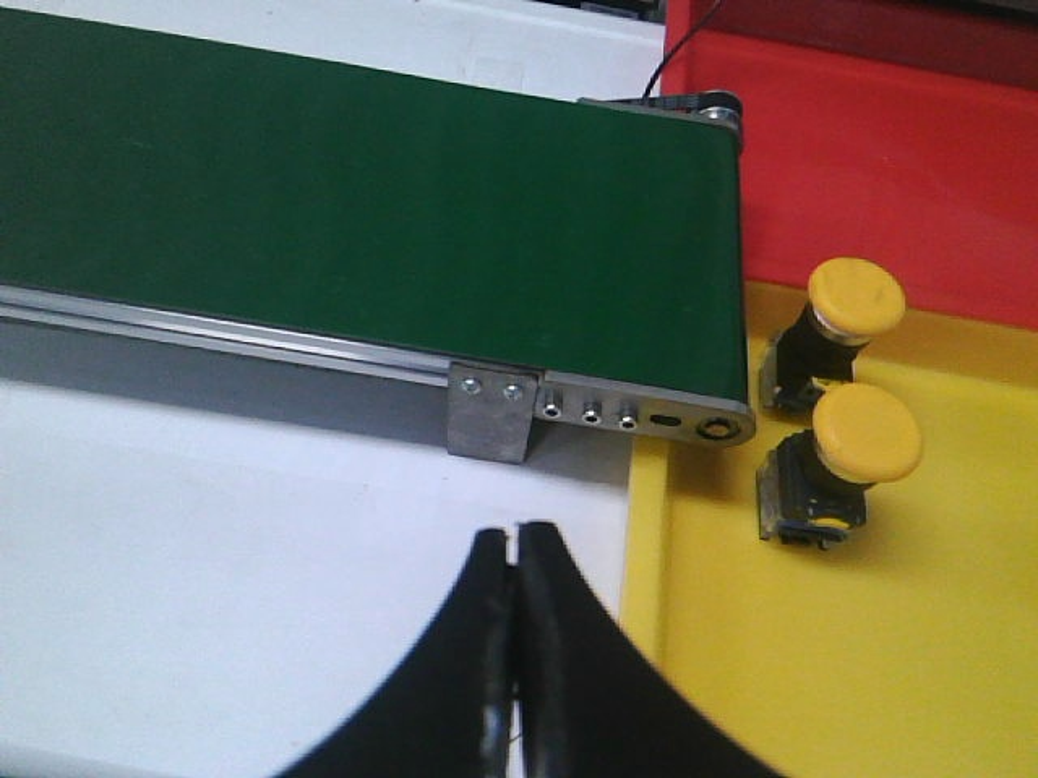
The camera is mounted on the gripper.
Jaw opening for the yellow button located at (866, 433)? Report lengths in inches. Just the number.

1.4

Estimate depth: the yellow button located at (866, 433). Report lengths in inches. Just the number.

10.9

